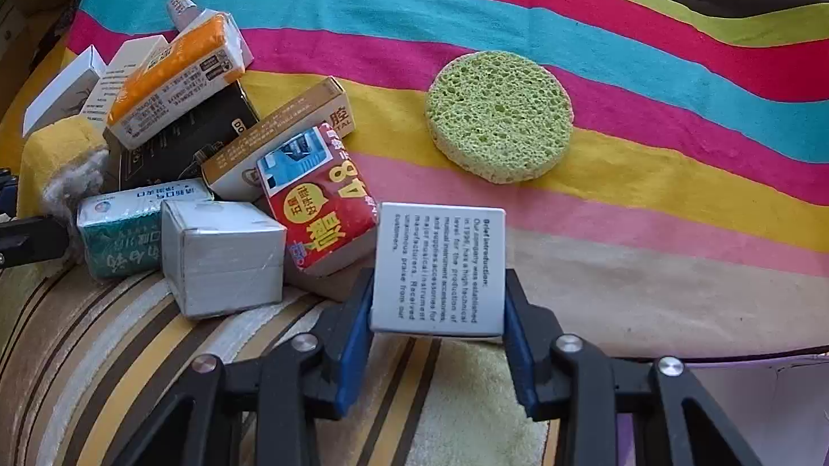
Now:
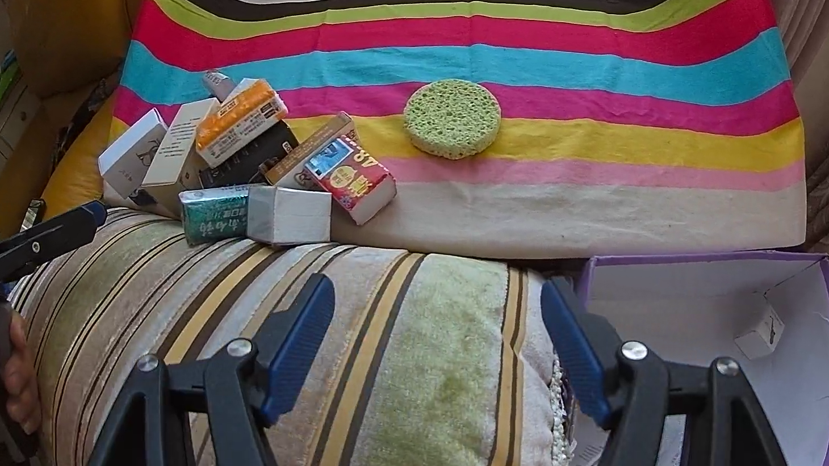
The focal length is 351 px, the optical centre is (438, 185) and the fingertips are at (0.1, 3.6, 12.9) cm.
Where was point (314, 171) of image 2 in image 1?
[266, 178]
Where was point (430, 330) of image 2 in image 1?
out of view
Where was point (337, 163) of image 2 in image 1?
[302, 174]
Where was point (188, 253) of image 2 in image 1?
[89, 295]
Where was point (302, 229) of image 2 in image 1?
[236, 290]
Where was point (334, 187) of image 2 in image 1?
[287, 219]
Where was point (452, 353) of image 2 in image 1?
out of view
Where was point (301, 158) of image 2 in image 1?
[254, 147]
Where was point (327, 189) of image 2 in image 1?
[278, 220]
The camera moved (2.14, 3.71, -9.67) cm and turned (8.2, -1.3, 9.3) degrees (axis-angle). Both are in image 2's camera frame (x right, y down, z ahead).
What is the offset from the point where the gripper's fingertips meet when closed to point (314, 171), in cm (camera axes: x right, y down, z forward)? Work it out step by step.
Same point in image 1: (266, 178)
Lens distortion: small
Without the rotation = (266, 178) rotated by (-8.2, 1.3, -9.3) degrees = (279, 255)
Shift in y = 255 - 171 = 84 px
Pixels from centre = 255 - 185 = 70 px
Depth = (focal length * move down - pixels from centre * move ahead) / shift = (351 * 3.71 - 70 * (-9.67)) / 84 = (1302.21 - (-676.9)) / 84 = 1979.11 / 84 = 23.6 cm
Right of the camera ~ -8.7 cm
Down from the camera ~ -1.0 cm
Offset = (right, down, depth) - fingertips = (-8.7, -1.0, 23.6) - (0.1, 3.6, 12.9) = (-8.8, -4.6, 10.7) cm
Would the fingertips close on that exact spot? no
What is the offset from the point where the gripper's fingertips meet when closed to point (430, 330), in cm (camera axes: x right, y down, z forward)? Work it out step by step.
Same point in image 1: out of view, so can't triangulate
Depth ~ 14.5 cm
Right of the camera ~ -0.4 cm
Down from the camera ~ 6.4 cm
Offset = (right, down, depth) - fingertips = (-0.4, 6.4, 14.5) - (0.1, 3.6, 12.9) = (-0.5, 2.8, 1.6) cm
Would the fingertips close on that exact spot? no
